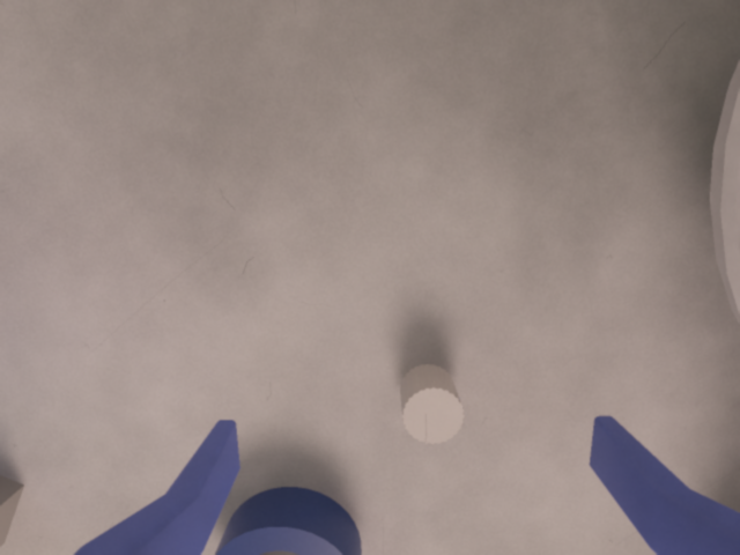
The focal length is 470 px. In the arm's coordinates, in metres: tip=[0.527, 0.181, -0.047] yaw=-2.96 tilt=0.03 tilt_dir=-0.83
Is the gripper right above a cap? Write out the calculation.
Cap: at (430, 404)
Going straight down, the gripper lands at: (410, 414)
Offset right in the image ≈ 0.006 m
Offset up in the image ≈ 0.004 m
Image right, in the arm's axes = (cos(yaw), sin(yaw)) = (cos(-2.96), sin(-2.96)) = (-0.984, -0.181)
Image up, in the arm's axes = (-sin(yaw), cos(yaw)) = (0.181, -0.984)
Move = offset right × image right + offset up × image up = 0.006 × (-0.984, -0.181) + 0.004 × (0.181, -0.984) = (-0.005, -0.005) m
New position = tip + move = (0.527, 0.181) + (-0.005, -0.005) = (0.522, 0.176) m
Distance to move = √((-0.005)² + (-0.005)²) = 0.007 m
Lined up (within 0.02 m)? 0.007 < 0.02, so yes
